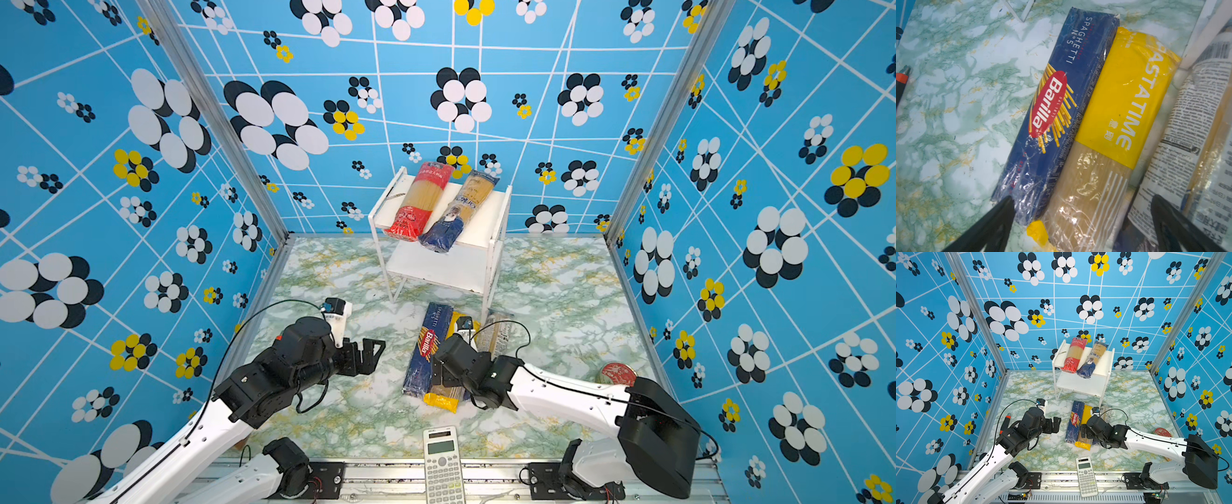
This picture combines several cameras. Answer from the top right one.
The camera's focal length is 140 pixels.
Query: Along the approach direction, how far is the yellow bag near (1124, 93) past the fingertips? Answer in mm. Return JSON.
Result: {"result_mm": 96}
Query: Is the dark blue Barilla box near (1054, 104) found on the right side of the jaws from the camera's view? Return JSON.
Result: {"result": false}
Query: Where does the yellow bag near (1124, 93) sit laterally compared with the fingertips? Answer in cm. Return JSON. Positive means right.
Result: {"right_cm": 5.2}
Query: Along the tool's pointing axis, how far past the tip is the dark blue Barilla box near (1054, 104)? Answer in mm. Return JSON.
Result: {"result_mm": 100}
